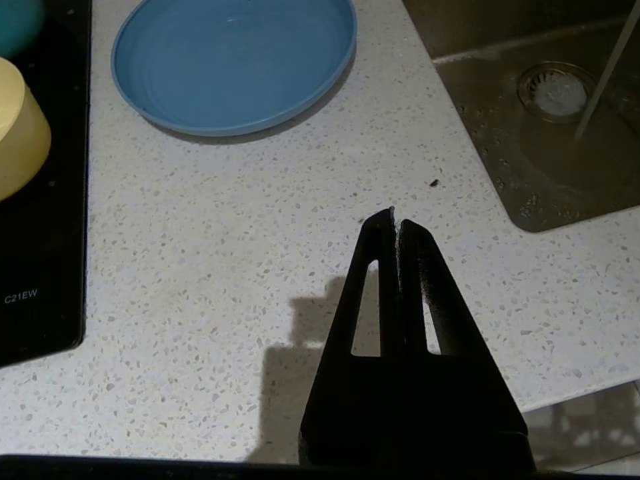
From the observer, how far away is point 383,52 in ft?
1.224

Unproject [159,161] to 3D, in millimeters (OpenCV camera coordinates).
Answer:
(-122, -60, 344)

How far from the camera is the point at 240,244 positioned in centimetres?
30.4

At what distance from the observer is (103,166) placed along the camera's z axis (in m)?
0.349

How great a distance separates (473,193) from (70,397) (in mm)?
290

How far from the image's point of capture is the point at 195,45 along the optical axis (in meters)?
0.392

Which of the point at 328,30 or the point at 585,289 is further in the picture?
the point at 328,30

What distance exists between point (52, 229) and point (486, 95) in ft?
1.908

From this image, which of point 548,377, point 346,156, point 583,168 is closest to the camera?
point 548,377

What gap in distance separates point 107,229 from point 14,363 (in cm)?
10.2

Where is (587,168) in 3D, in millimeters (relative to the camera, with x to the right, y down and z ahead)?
(361, -97, 566)

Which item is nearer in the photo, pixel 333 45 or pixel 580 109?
pixel 333 45

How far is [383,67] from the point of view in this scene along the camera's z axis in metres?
0.364

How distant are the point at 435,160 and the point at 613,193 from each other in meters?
0.375

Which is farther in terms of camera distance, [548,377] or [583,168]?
[583,168]

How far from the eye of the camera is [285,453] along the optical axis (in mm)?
245

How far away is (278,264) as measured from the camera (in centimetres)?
29.3

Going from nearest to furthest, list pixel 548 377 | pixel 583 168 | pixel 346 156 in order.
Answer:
pixel 548 377 → pixel 346 156 → pixel 583 168

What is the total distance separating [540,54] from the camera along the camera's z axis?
25.78 inches

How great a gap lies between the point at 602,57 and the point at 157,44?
2.079ft

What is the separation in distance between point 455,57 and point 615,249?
19.13 inches

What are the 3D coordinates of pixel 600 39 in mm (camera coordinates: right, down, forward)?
(437, -313, 652)

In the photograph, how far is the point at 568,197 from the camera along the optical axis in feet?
1.801
